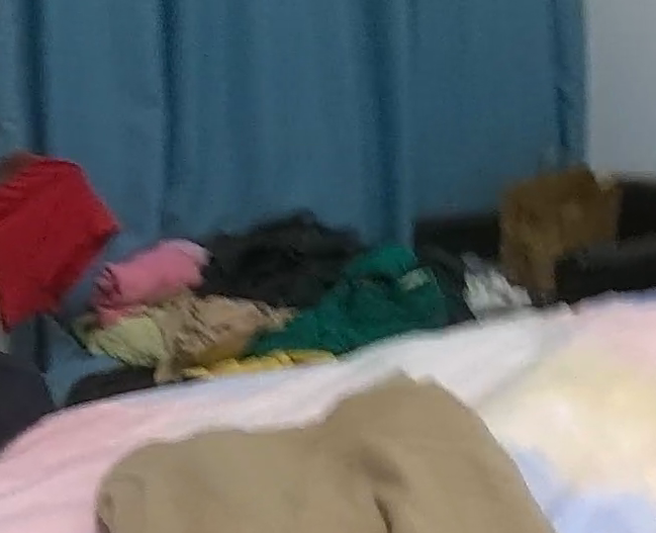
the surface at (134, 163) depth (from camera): 1.69 metres
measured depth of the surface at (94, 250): 1.37 metres
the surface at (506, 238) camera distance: 1.90 metres
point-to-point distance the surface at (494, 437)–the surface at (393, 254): 1.06 metres
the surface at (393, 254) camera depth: 1.57 metres
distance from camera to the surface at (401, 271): 1.52 metres
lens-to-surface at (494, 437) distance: 0.52 metres
